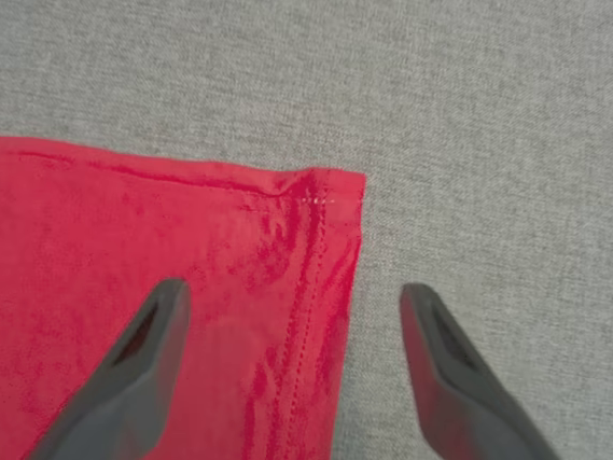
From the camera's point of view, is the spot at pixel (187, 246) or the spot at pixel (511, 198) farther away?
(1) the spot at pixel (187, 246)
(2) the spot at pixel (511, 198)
2
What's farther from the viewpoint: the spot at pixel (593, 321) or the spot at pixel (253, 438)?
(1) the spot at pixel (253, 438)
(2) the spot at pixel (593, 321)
2
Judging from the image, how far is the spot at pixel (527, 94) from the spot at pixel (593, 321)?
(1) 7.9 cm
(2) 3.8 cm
1
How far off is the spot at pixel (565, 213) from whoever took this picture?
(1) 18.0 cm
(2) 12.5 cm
1
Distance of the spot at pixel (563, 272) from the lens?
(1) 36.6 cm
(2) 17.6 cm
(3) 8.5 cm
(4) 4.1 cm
2
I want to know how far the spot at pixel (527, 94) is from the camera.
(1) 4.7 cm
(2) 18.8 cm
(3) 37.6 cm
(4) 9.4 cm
2
